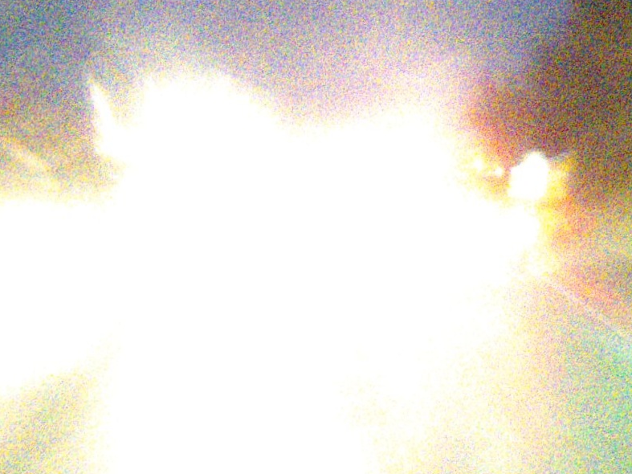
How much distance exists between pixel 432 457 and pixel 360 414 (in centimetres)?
143

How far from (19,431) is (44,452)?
2.06 ft

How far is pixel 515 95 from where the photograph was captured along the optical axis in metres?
63.0

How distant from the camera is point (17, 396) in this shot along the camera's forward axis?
986 centimetres

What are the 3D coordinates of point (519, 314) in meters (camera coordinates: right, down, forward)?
(2.61, 0.95, 16.53)

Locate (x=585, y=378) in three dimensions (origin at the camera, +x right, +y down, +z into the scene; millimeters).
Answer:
(2210, 1116, 10541)

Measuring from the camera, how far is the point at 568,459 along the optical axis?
24.4 feet

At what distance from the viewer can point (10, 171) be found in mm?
65609

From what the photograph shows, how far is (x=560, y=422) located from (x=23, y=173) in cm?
5963

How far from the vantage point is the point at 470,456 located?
301 inches

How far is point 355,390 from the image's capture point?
1027cm

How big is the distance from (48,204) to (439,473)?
75.3 m

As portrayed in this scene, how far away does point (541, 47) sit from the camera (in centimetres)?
6248

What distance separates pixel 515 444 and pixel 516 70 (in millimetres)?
56593

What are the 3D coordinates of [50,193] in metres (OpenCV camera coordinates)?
(-15.74, -2.55, 80.33)

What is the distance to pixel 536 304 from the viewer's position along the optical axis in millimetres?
16534

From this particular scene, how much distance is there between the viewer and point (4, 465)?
24.8 feet
